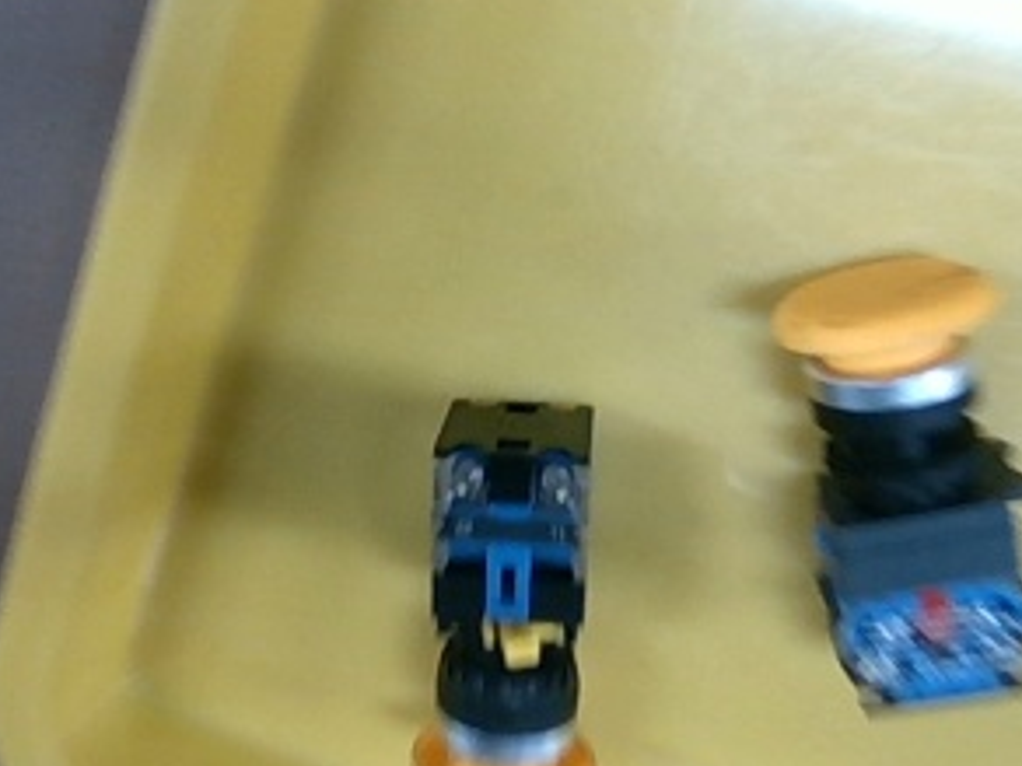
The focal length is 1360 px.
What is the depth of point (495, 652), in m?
0.264
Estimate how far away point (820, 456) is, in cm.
27.3
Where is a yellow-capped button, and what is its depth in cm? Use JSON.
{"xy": [887, 316], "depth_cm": 24.0}
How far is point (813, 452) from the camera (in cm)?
27.3
